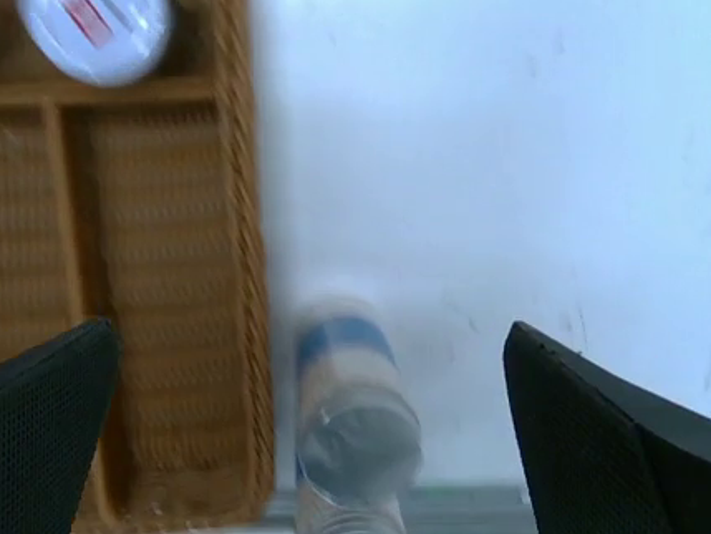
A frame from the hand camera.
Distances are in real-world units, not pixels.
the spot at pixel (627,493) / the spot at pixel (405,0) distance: 35.6 centimeters.
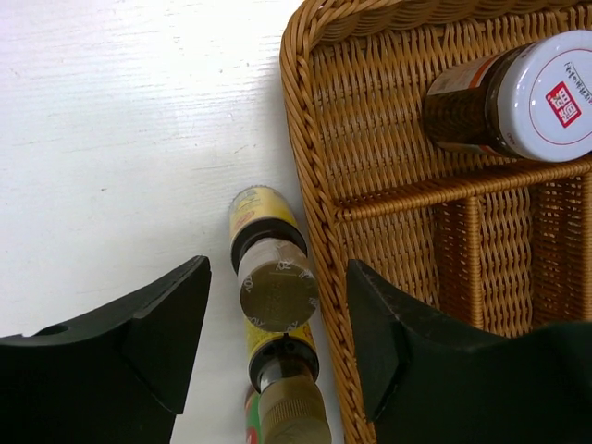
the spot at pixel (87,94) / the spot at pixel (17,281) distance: 14.4 centimeters.
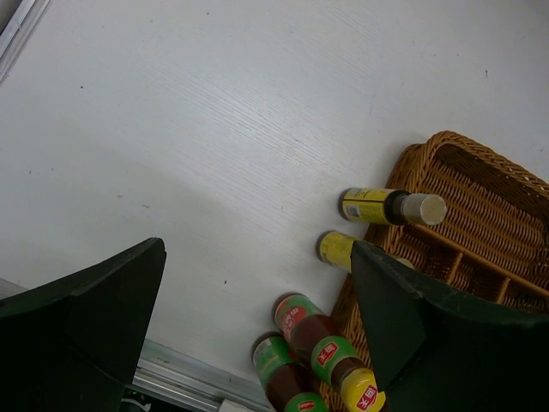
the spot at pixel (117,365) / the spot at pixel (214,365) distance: 33.7 centimeters.
